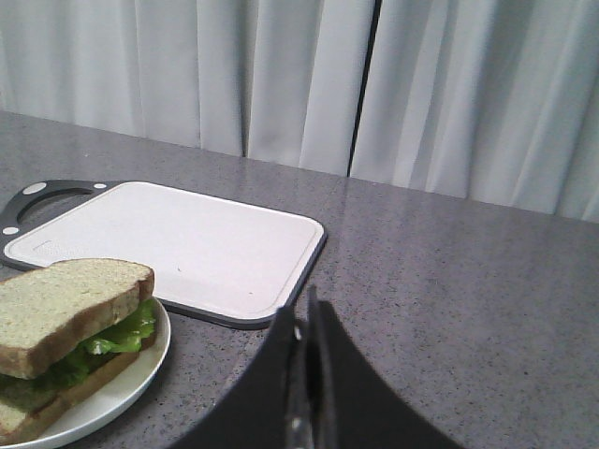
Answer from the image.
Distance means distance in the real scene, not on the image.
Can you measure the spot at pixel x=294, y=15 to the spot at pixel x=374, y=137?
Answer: 9.2 in
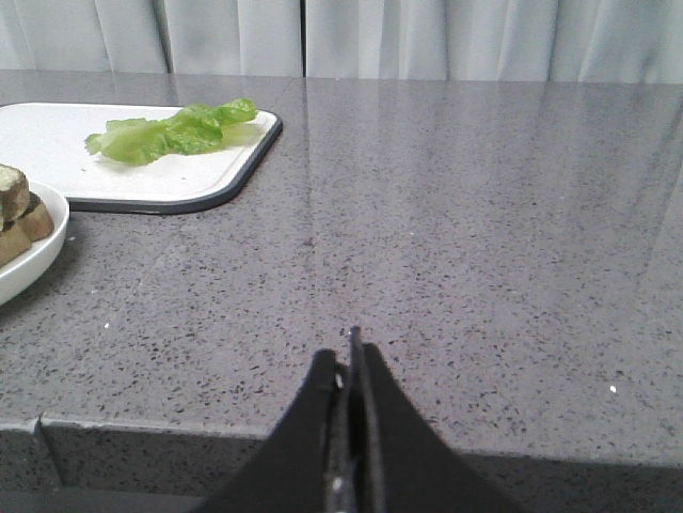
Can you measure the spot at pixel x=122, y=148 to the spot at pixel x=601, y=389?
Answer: 14.2 in
